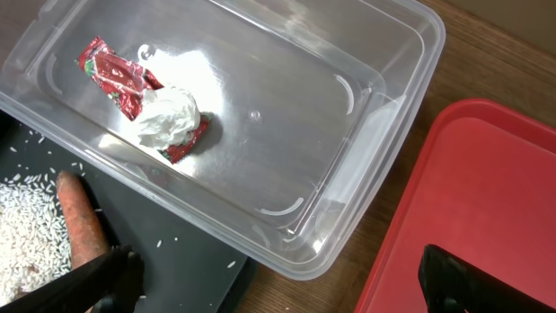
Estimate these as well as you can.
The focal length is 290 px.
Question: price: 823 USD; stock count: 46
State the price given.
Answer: 823 USD

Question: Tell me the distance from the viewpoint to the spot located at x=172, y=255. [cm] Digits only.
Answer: 25.4

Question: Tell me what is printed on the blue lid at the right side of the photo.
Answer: It's red, not blue, and no print is visible.

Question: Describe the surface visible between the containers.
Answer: It is a brown surface with a wood grain.

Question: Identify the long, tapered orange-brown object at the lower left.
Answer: It looks like a carrot.

